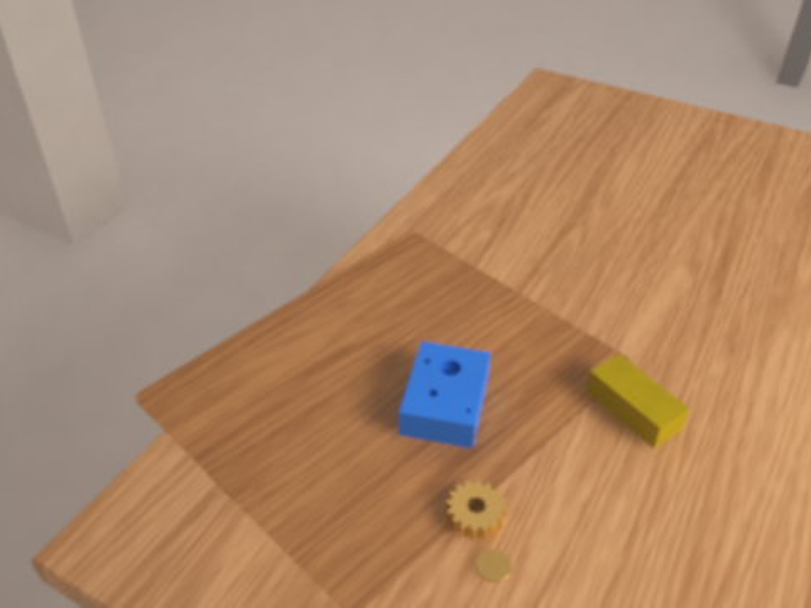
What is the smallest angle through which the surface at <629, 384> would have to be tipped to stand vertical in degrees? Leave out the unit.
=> 90
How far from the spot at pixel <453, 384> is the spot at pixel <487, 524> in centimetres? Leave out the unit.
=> 11.7
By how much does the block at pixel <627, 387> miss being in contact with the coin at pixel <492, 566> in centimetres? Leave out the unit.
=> 15.0
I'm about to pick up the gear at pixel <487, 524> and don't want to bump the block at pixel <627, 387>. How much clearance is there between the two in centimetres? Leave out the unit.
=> 12.6
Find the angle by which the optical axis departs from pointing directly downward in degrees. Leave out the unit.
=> 49
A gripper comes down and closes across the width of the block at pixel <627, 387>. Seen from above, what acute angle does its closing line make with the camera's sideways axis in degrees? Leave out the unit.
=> 35
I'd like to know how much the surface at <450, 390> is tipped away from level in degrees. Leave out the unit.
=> 0
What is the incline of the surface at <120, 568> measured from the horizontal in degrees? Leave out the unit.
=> 0
